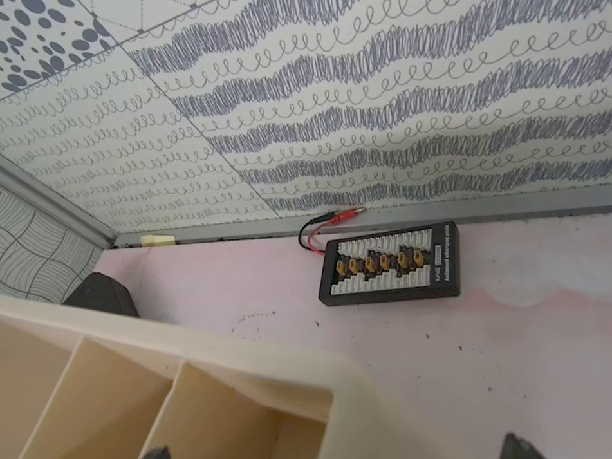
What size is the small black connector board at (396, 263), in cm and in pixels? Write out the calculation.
Actual span: about 14.2 cm
Edges: (323, 269), (458, 259)
Apparent span = sqrt((458 - 323)^2 + (269 - 259)^2) = 135 px
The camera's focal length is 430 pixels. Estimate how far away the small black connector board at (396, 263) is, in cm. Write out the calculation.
Distance = focal length * actual span / apparent span = 430 * 14.2 / 135 = 45.2 cm
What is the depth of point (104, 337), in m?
0.143
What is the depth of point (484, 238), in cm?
41.4
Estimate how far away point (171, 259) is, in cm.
64.1
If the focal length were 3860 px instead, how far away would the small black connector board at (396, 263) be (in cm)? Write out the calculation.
Distance = focal length * actual span / apparent span = 3860 * 14.2 / 135 = 406.0 cm
